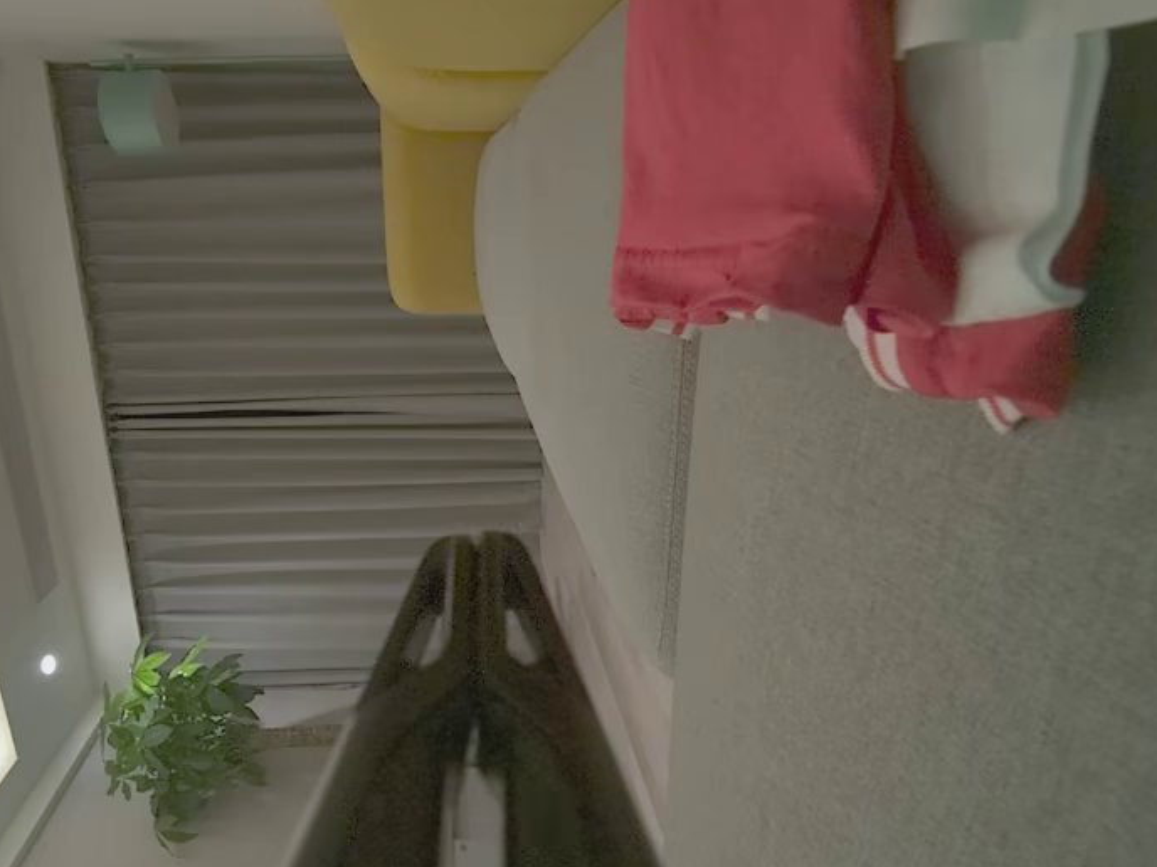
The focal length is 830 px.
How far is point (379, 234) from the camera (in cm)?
358.9
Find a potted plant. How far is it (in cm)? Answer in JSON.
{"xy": [179, 719], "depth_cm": 353.3}
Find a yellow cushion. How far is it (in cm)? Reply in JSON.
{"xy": [434, 157], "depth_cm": 262.4}
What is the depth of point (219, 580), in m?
4.129
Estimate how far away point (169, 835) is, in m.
3.355
